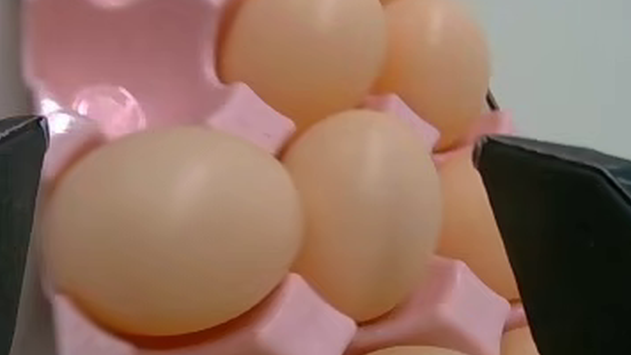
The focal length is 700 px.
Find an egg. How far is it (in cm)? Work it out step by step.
Location: (360, 167)
Endpoints: (355, 110), (376, 317)
Size in pixels = √((376 − 355)² + (317 − 110)²) = 208 px
True size ≈ 4.2 cm
Depth = focal length × true size ÷ size in pixels = 700 × 4.2 ÷ 208 = 14.1 cm
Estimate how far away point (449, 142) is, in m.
0.185
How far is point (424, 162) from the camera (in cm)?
14.6
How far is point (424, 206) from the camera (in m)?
0.145
